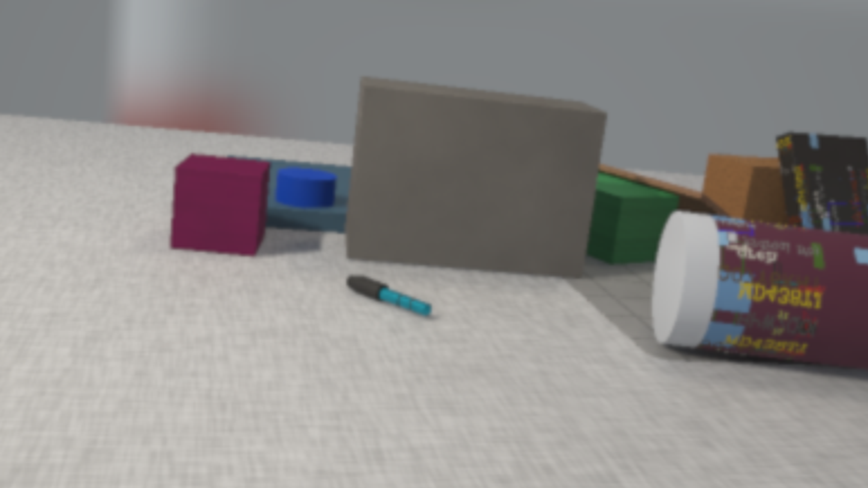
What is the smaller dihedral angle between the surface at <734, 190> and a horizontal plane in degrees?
around 90 degrees

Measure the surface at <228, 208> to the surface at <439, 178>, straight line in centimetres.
around 11.5 cm

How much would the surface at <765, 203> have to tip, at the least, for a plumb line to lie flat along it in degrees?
around 0 degrees

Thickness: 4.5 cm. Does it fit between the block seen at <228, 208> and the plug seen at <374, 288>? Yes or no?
yes

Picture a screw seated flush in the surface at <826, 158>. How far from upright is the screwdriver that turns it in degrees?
around 65 degrees

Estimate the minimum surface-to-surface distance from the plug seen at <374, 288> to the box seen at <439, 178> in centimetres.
around 5.3 cm

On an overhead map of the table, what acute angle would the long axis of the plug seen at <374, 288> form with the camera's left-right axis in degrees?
around 41 degrees

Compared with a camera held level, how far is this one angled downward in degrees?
around 14 degrees

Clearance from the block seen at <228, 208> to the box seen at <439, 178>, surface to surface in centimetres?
around 4.7 cm

